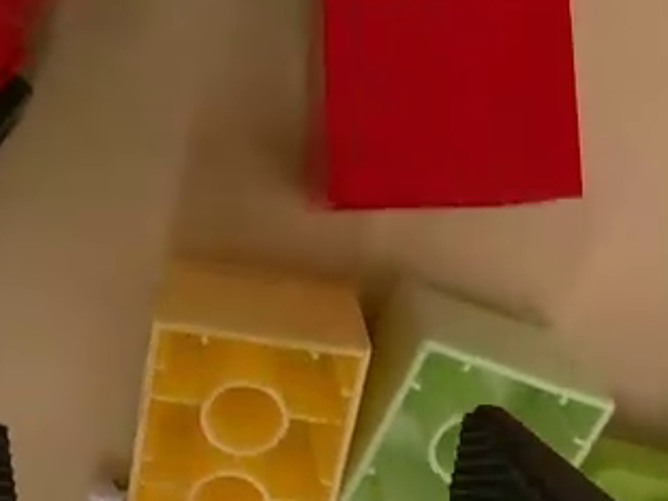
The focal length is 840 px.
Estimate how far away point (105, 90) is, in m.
0.136
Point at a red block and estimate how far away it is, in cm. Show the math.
Position in the image: (450, 71)
Edges: (324, 92), (574, 92)
Span in the image = 574 - 324 = 250 px
Physical span ~ 3.3 cm
Distance = focal length * physical span / span in the image = 840 * 3.3 / 250 = 11.1 cm
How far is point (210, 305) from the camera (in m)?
0.131
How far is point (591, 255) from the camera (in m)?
0.142
